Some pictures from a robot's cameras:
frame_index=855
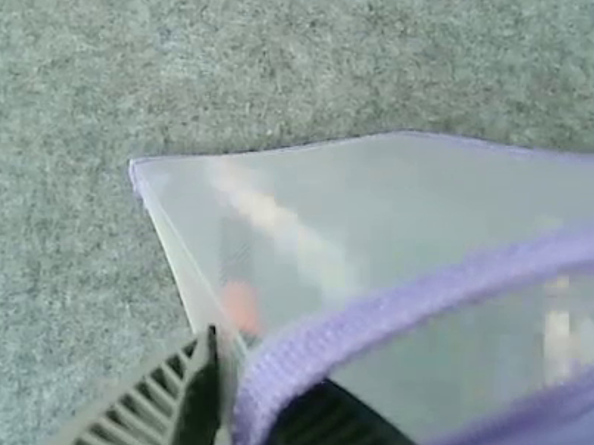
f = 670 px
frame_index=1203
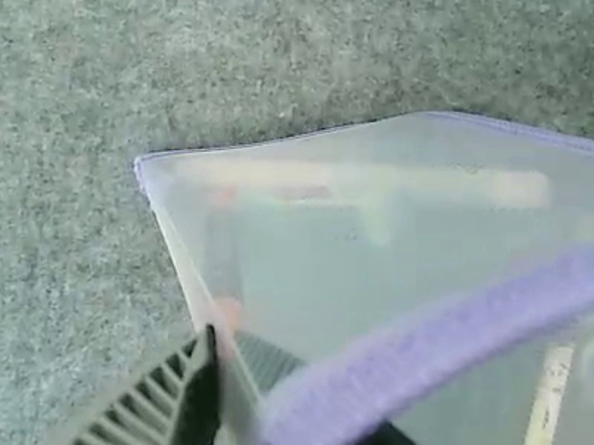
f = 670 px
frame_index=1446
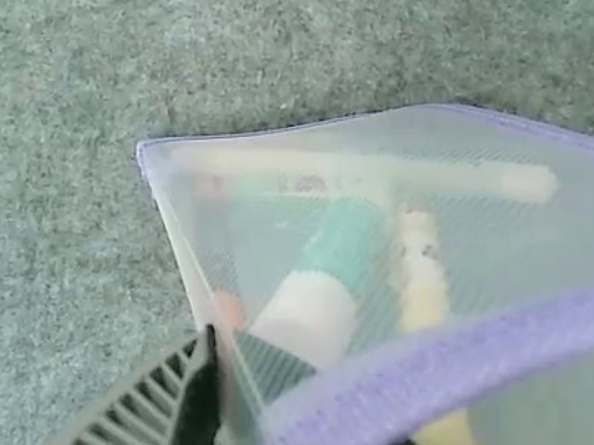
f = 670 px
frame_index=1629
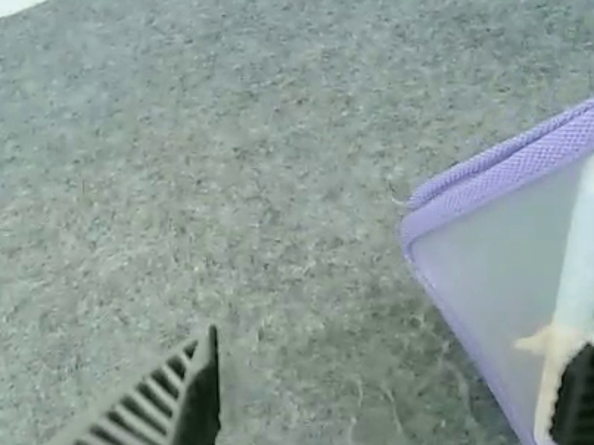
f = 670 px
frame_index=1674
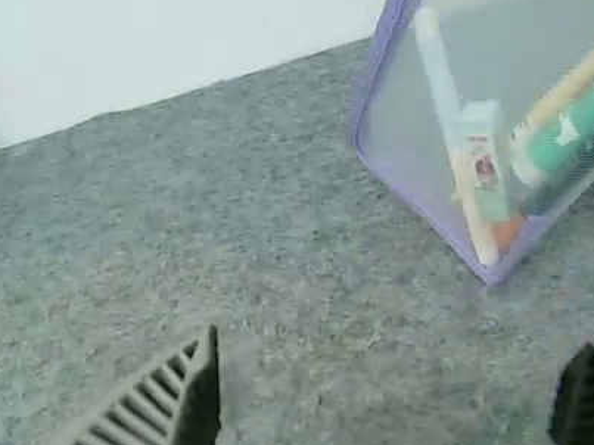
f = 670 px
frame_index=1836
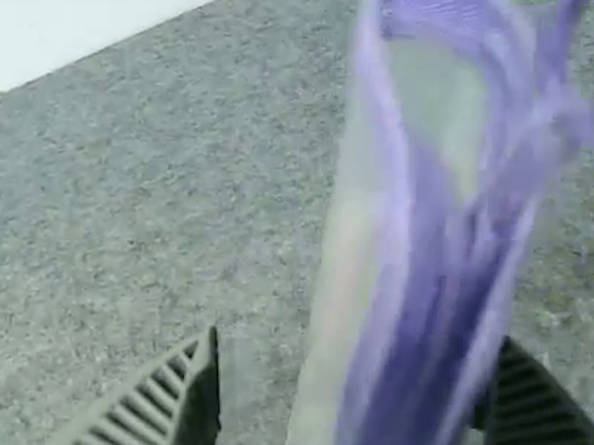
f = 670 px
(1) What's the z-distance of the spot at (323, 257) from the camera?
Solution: about 33.2 centimetres
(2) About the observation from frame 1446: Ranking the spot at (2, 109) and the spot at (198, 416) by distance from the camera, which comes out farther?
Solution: the spot at (2, 109)
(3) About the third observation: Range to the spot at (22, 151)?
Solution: about 25.4 centimetres
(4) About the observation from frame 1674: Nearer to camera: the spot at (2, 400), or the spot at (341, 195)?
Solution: the spot at (2, 400)
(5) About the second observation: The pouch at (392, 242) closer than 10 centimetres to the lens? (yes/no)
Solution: no
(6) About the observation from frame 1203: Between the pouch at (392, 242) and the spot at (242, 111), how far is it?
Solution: about 8.0 centimetres
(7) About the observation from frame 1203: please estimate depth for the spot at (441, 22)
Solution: about 28.4 centimetres
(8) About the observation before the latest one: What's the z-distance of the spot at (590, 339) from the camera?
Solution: about 32.9 centimetres
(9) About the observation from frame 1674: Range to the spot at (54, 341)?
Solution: about 36.0 centimetres
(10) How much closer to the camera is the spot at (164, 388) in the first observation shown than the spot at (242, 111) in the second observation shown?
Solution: 16.0 centimetres
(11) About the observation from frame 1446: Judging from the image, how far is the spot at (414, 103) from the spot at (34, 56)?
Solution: about 15.3 centimetres
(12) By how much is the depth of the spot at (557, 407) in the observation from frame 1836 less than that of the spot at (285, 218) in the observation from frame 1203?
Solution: 15.5 centimetres
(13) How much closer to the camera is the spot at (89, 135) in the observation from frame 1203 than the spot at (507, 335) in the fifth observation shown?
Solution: 7.3 centimetres
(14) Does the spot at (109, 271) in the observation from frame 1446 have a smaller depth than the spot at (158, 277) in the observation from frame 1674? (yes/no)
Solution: yes
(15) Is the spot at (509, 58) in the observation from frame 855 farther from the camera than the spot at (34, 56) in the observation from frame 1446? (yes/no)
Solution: yes
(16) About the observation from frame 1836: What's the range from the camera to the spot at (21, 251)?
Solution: about 36.2 centimetres
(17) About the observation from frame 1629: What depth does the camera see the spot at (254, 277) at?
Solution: about 32.0 centimetres
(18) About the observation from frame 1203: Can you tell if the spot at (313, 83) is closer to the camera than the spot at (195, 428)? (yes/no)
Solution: no
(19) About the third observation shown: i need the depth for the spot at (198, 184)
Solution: about 23.1 centimetres
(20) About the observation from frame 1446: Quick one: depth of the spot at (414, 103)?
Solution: about 28.0 centimetres
